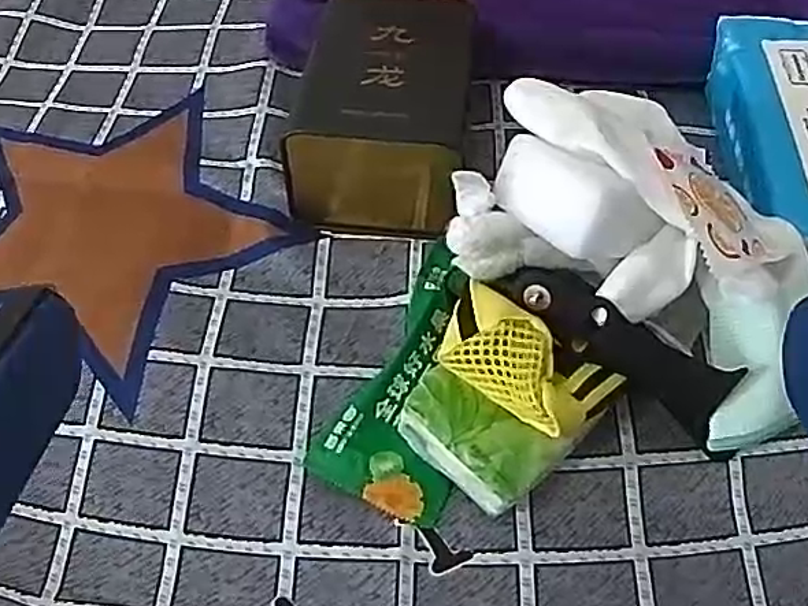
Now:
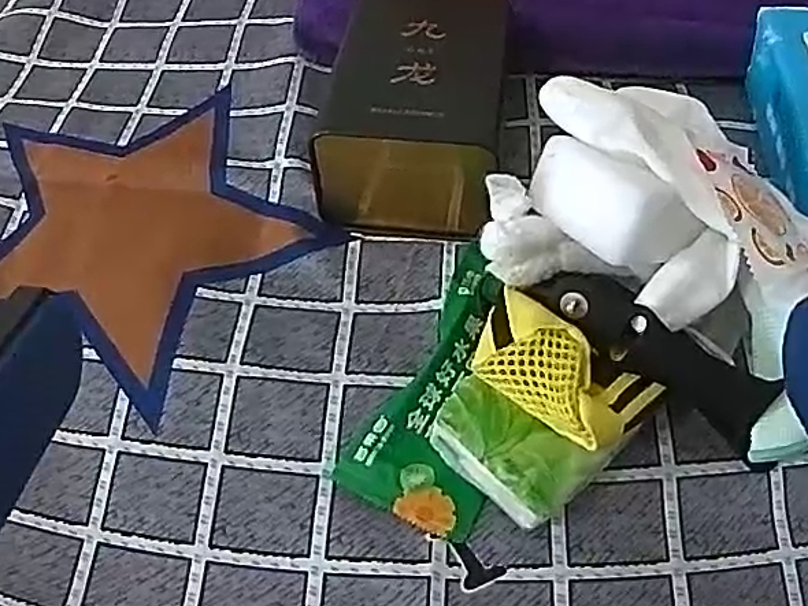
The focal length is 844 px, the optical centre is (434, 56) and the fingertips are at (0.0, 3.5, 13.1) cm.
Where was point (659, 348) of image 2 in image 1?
[619, 339]
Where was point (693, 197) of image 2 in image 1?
[652, 194]
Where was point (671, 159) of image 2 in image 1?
[631, 158]
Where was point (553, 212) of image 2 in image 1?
[517, 209]
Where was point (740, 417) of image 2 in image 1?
[698, 407]
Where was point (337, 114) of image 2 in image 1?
[308, 115]
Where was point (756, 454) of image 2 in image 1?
[715, 444]
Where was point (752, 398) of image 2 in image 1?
[710, 388]
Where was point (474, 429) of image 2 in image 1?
[440, 417]
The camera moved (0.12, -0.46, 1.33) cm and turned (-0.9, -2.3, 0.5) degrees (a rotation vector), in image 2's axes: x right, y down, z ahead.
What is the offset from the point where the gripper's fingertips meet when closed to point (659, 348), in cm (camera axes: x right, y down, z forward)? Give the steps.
Same point in image 1: (619, 339)
Lens distortion: too large to triangulate
Estimated depth ≈ 27.9 cm
Right of the camera ≈ 8.0 cm
Down from the camera ≈ 10.3 cm
Offset = (right, down, depth) − fingertips = (8.0, 10.3, 27.9) − (0.0, 3.5, 13.1) = (8.0, 6.8, 14.8) cm
Is that point where the fingertips would close? no
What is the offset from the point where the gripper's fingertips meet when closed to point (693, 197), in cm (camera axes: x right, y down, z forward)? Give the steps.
Same point in image 1: (652, 194)
Lens distortion: too large to triangulate
Estimated depth ≈ 28.0 cm
Right of the camera ≈ 9.0 cm
Down from the camera ≈ 4.9 cm
Offset = (right, down, depth) − fingertips = (9.0, 4.9, 28.0) − (0.0, 3.5, 13.1) = (9.0, 1.4, 14.9) cm
Is that point where the fingertips would close? no
